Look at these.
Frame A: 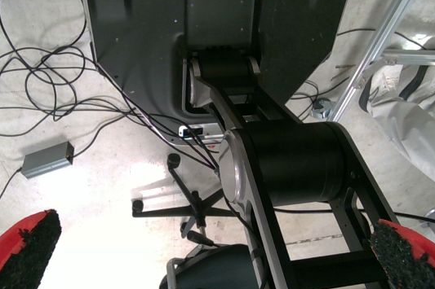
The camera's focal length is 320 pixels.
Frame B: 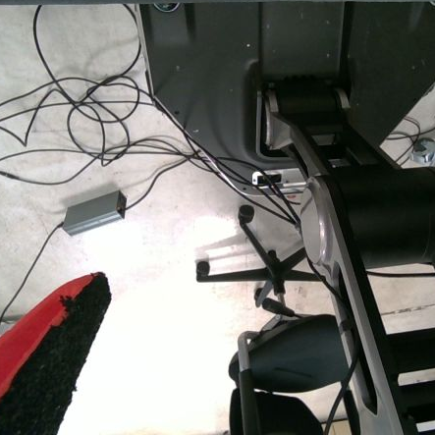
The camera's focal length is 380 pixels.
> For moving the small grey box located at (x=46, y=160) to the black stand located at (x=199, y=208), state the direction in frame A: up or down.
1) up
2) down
2
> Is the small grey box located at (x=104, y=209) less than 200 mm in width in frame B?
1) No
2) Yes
2
